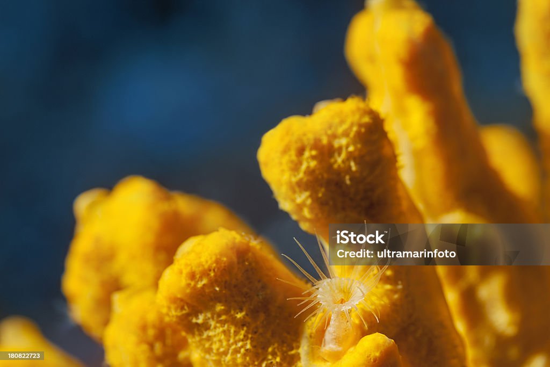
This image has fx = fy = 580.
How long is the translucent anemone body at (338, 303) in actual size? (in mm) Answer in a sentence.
The overall length of the translucent anemone body at (338, 303) works out to 13 mm.

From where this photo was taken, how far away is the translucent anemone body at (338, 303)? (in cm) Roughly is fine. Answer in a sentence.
Looking through the camera, the translucent anemone body at (338, 303) is about 6 cm away.

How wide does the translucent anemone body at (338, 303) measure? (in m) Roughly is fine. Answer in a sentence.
Side to side, the width of the translucent anemone body at (338, 303) is about 0.01 m.

